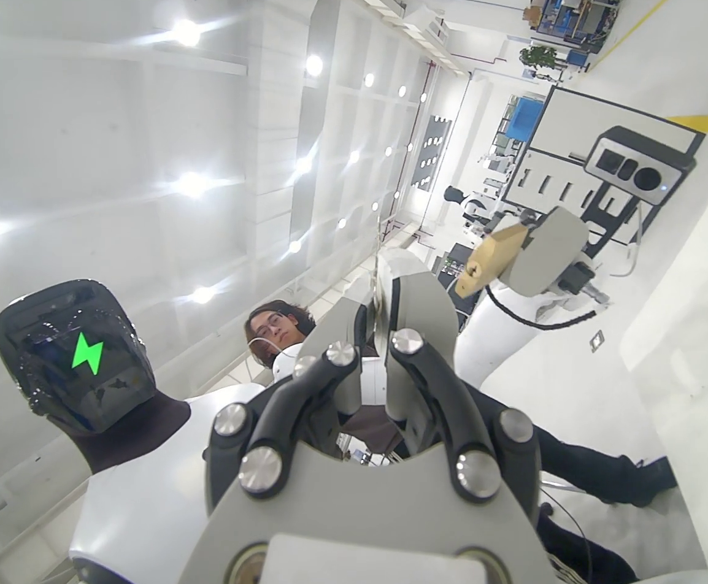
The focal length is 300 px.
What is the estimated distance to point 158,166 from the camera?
303.1 centimetres

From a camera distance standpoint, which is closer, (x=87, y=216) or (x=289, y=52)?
(x=87, y=216)

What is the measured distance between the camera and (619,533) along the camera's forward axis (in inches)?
40.43

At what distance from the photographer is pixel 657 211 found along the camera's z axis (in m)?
1.881

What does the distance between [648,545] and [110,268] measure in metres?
4.485

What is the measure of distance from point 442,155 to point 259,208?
5277 mm

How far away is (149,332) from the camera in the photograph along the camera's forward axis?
3.881 meters

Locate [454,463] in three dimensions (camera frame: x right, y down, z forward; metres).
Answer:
(0.023, 0.039, 0.068)

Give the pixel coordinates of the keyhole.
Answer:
(471,271)

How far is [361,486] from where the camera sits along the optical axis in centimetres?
6.7

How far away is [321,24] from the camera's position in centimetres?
385.3

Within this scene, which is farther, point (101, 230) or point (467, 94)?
point (467, 94)

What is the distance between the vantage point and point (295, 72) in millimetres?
3634

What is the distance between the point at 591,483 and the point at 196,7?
4576 millimetres

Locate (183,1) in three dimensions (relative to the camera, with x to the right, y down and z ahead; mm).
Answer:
(-1642, -2779, 2451)

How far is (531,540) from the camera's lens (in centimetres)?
5.7

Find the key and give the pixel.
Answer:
(374, 281)

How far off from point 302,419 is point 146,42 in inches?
146.11

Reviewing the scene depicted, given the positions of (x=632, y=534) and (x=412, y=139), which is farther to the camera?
(x=412, y=139)
